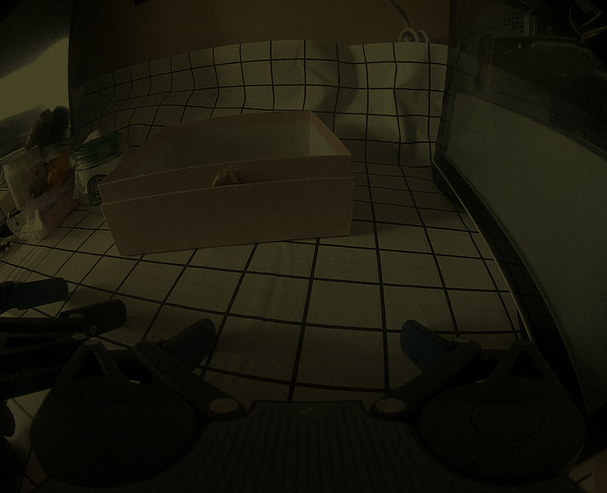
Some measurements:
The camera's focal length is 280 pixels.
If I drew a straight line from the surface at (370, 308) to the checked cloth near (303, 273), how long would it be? Roughly 50 mm.
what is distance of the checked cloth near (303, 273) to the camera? The camera is 189 mm from the checked cloth near (303, 273).
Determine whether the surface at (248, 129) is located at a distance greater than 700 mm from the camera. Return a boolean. false
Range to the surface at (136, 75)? 349 mm, roughly.
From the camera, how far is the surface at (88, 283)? Estimated at 175 mm.
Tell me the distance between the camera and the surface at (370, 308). 165 mm from the camera.
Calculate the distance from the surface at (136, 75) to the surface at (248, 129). roughly 277 mm
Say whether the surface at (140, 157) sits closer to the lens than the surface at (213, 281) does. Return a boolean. false
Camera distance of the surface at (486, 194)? Roughly 200 mm from the viewpoint.
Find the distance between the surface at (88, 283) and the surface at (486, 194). I get 334 mm.
